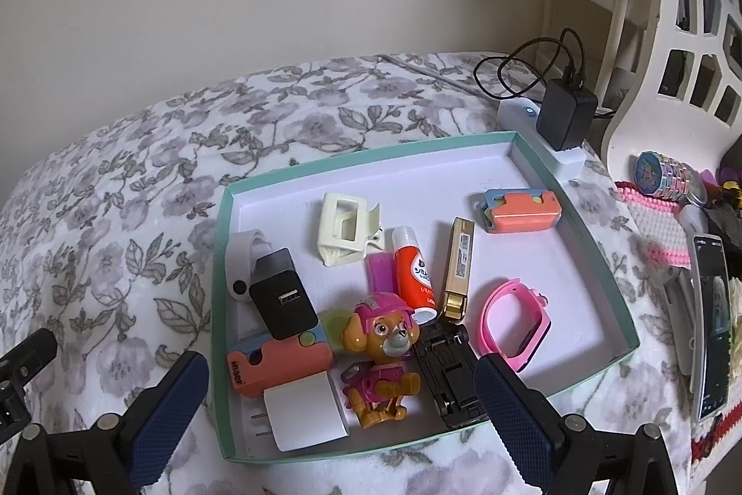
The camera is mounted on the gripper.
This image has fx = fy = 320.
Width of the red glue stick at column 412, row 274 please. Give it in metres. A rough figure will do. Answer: Around 0.02m
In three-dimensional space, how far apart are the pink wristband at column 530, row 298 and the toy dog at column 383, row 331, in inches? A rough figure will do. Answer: Around 5in
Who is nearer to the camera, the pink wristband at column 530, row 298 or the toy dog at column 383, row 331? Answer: The toy dog
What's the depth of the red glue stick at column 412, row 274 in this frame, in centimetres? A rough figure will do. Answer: Around 21cm
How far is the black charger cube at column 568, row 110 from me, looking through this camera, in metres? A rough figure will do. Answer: Around 0.21m
